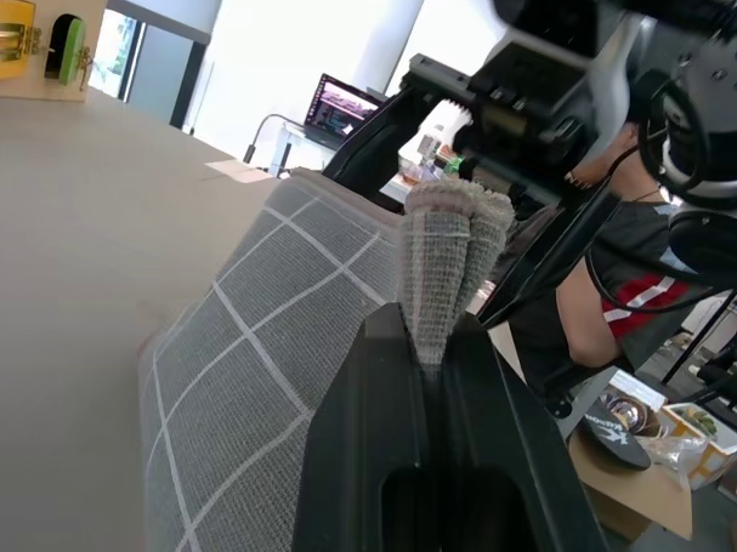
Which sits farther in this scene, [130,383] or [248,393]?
[130,383]

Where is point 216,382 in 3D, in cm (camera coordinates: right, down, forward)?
(-5.1, 3.6, 16.1)

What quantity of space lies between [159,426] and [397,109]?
0.151 m

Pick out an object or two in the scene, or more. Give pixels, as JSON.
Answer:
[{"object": "person", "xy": [613, 318]}]

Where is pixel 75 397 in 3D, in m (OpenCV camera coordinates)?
(-0.123, 0.051, 0.200)

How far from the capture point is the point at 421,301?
0.237 ft

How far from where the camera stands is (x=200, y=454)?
147 mm

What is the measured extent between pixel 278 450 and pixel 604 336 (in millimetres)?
857

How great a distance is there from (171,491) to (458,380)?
4.89 inches

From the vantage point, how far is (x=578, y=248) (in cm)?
16.6

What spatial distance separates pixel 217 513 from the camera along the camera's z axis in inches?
5.06

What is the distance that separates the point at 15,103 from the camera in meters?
0.495

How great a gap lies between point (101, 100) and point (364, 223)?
64.7 cm

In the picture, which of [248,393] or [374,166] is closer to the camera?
[248,393]

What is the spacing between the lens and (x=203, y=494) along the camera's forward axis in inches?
5.38

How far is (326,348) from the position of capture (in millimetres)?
140

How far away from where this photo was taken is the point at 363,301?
14.6 cm

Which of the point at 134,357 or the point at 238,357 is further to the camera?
the point at 134,357
